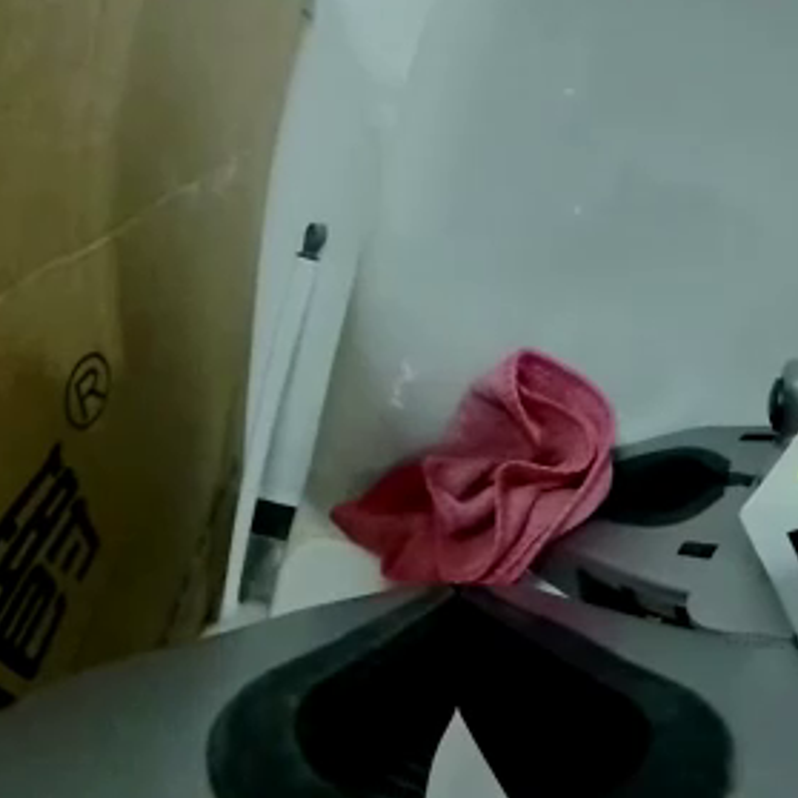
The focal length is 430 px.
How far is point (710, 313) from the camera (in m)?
0.159
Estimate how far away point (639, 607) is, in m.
0.111
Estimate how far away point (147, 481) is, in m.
0.224
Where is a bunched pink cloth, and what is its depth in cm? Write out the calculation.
Pixel: (490, 473)
Edge pixels: (387, 578), (599, 391)
Apparent span = sqrt((599 - 387)**2 + (578 - 391)**2) = 283 px
Physical span ~ 11.2 cm
Distance from the camera = focal length * physical span / apparent span = 430 * 11.2 / 283 = 17.0 cm
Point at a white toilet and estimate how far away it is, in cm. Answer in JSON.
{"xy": [679, 133], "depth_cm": 12.0}
